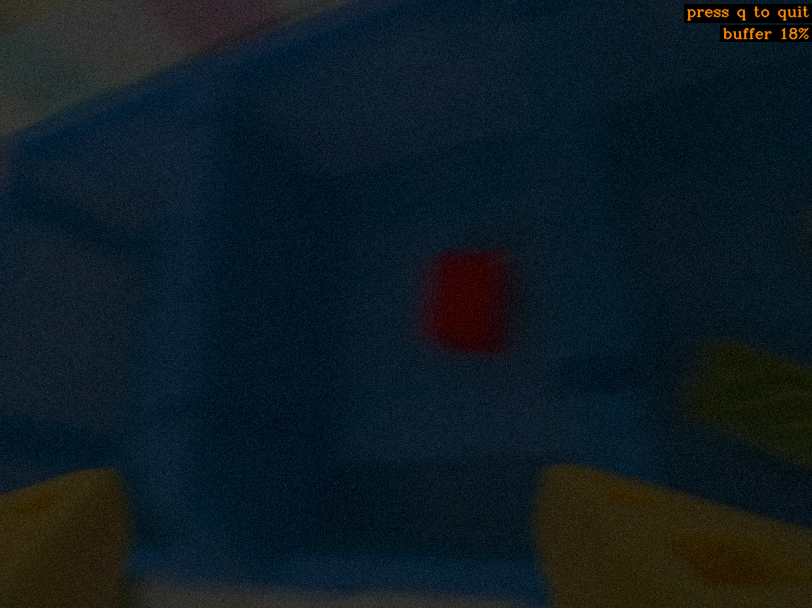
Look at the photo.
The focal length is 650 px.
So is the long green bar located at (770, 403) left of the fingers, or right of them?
right

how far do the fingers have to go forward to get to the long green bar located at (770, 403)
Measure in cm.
11.8 cm

